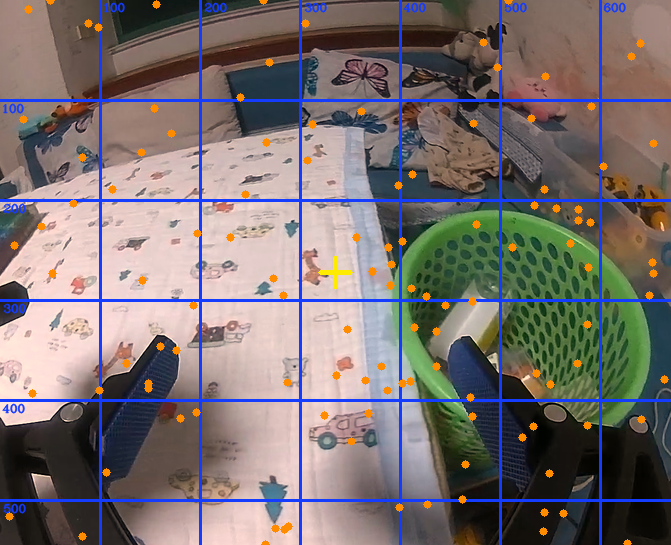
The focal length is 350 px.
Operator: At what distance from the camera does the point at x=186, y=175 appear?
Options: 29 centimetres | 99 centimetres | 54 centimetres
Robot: 54 centimetres
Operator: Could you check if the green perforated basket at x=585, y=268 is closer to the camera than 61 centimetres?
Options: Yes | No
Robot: Yes
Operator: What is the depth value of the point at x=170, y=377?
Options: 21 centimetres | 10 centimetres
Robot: 10 centimetres
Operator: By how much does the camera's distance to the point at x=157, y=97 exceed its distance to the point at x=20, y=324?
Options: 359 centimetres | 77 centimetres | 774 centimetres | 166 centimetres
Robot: 77 centimetres
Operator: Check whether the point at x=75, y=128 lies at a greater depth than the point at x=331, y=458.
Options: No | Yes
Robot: Yes
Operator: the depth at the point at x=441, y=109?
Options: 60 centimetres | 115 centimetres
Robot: 115 centimetres
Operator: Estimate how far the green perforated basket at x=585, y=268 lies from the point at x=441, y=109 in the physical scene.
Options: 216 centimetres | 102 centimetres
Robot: 102 centimetres
